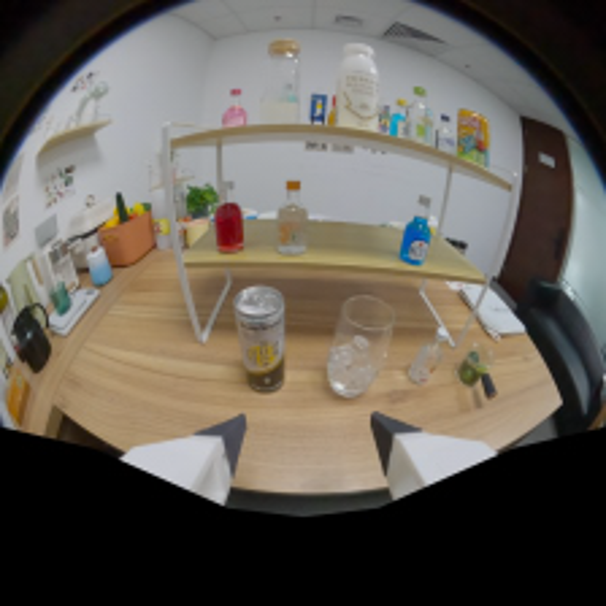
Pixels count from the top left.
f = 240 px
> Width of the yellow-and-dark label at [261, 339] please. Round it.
5 centimetres
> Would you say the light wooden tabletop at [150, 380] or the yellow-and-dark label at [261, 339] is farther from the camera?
the light wooden tabletop
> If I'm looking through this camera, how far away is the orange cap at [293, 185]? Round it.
26 centimetres
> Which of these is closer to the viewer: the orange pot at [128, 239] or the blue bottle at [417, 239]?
the blue bottle
